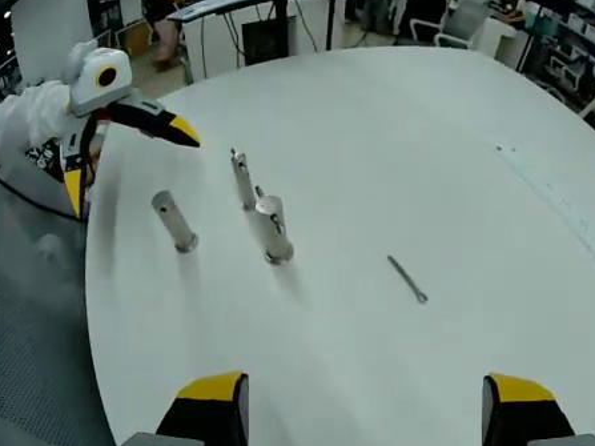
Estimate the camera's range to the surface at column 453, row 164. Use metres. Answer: The surface at column 453, row 164 sits about 0.322 metres away.
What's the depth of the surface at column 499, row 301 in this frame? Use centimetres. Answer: I'd estimate 20.1 centimetres.
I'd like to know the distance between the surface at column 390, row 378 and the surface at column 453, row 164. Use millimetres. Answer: Around 277 millimetres, point to point.
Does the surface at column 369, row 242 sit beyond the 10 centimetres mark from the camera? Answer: Yes.
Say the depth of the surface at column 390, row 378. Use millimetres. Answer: The surface at column 390, row 378 sits about 176 millimetres away.
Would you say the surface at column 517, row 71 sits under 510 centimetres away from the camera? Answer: Yes.
